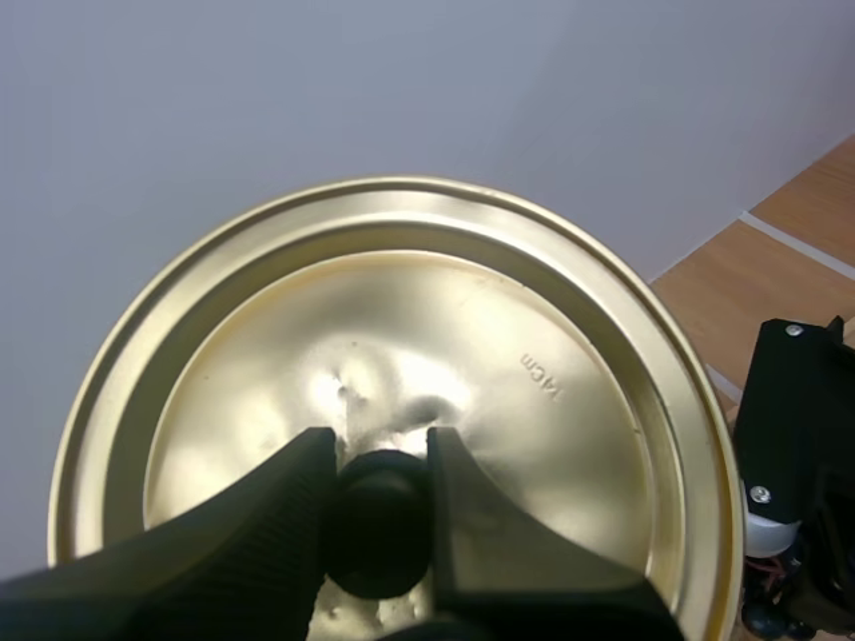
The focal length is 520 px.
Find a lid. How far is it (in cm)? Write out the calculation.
Location: (378, 310)
Endpoints: (99, 353), (724, 427)
Size in the image = √((724 - 99)² + (427 - 353)²) = 629 px
Real size ≈ 16.0 cm
Distance = focal length × real size / size in the image = 520 × 16.0 / 629 = 13.2 cm
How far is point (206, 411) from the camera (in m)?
0.143
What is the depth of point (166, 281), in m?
0.139
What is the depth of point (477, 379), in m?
0.140
